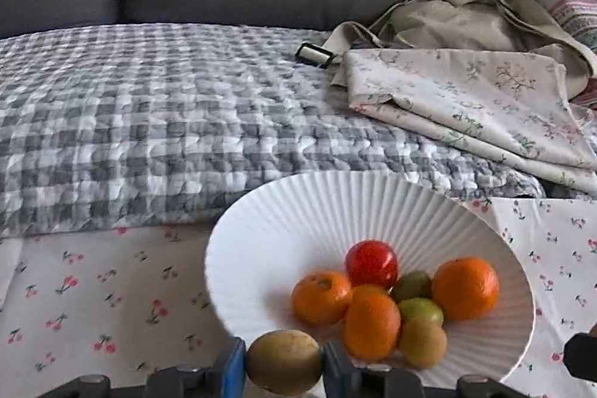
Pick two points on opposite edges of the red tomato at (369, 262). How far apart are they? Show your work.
Actual span ≈ 3.5 cm
Edge pixels: (345, 260), (398, 266)
Span in pixels = √((398 - 345)² + (266 - 260)²) = 53 px
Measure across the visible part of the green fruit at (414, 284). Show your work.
Actual span ≈ 2.6 cm
Edge pixels: (392, 288), (431, 282)
Span in pixels = √((431 - 392)² + (288 - 282)²) = 39 px
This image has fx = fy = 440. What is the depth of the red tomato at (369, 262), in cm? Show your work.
Depth = focal length · actual span / span in pixels = 440 · 3.5 / 53 = 29.1 cm
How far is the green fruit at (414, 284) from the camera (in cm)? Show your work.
Depth = focal length · actual span / span in pixels = 440 · 2.6 / 39 = 29.3 cm
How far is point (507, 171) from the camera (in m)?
0.391
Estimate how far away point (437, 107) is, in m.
0.396
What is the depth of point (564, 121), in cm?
44.7
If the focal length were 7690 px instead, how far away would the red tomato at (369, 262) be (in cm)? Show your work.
Depth = focal length · actual span / span in pixels = 7690 · 3.5 / 53 = 507.8 cm
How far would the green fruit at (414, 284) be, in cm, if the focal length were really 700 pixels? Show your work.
Depth = focal length · actual span / span in pixels = 700 · 2.6 / 39 = 46.7 cm
